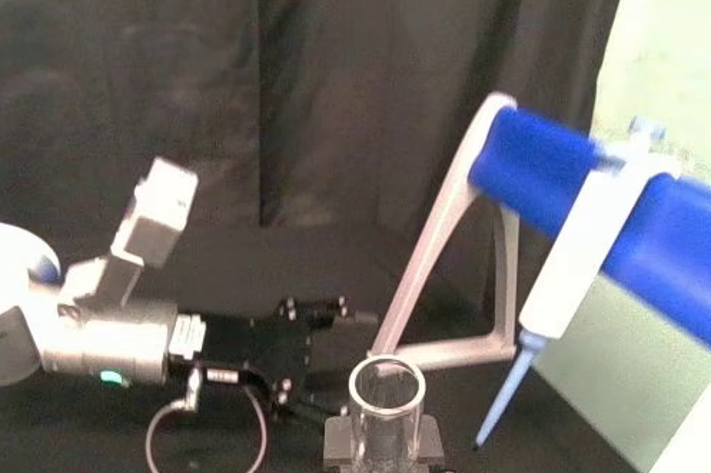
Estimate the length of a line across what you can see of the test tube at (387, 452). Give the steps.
Physical size ≈ 1.6 cm
Endpoints: (352, 452), (417, 452)
Size in pixels = 417 - 352 = 65 px
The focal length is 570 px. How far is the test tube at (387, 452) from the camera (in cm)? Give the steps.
Distance from the camera = focal length · physical size / size in pixels = 570 · 1.6 / 65 = 14.0 cm
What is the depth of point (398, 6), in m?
0.74
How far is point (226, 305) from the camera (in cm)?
65.0
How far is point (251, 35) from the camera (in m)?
0.71
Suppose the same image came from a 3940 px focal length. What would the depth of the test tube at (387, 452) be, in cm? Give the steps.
Distance from the camera = focal length · physical size / size in pixels = 3940 · 1.6 / 65 = 97.0 cm
